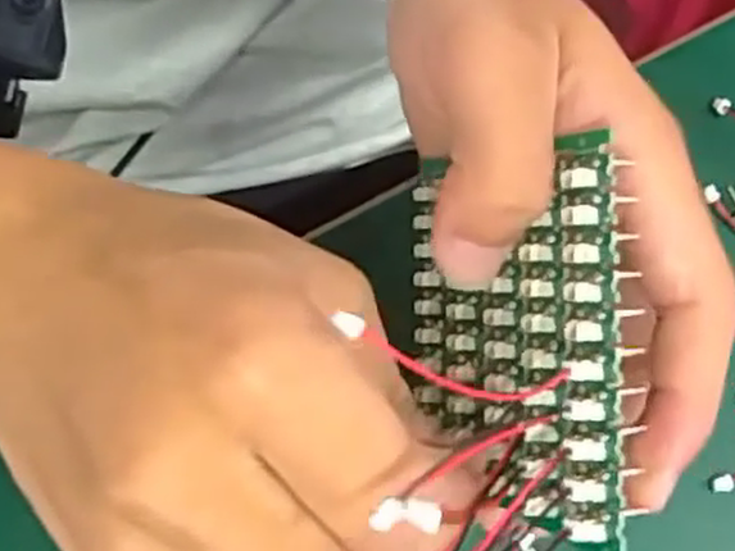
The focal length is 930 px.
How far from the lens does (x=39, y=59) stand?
253 millimetres

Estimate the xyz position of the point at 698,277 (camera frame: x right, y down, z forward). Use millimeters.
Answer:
(68, 0, 187)

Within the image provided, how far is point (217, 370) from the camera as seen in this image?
0.160 metres

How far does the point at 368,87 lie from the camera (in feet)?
1.359

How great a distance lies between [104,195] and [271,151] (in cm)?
21.1

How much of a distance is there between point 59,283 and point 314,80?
0.247 m

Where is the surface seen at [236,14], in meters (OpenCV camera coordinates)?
(-0.052, -0.104, 0.363)

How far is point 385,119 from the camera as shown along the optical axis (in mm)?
415

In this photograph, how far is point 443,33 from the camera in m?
0.191

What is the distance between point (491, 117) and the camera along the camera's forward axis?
7.15 inches

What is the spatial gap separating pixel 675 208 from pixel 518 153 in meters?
0.036

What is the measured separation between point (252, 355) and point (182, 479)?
22 millimetres

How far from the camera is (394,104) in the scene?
416 millimetres

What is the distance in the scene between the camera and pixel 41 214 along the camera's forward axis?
203 mm

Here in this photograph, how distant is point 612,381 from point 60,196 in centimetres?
12.1

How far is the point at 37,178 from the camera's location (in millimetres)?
206

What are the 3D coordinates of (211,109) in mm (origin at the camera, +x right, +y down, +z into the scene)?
(-68, -74, 410)
